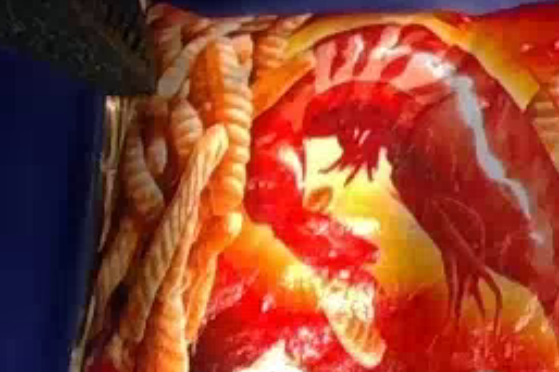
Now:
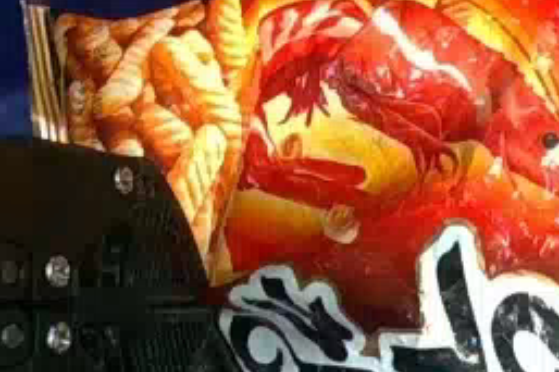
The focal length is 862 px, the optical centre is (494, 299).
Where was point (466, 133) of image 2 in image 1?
moved
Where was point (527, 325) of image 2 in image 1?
moved
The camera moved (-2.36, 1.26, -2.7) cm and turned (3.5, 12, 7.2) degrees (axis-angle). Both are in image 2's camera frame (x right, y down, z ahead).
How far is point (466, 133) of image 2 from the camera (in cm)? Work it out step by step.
Same point in image 1: it moved, so can't triangulate
Estimated depth ≈ 16.3 cm
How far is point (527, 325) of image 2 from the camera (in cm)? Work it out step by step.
Same point in image 1: it moved, so can't triangulate
Estimated depth ≈ 15.9 cm
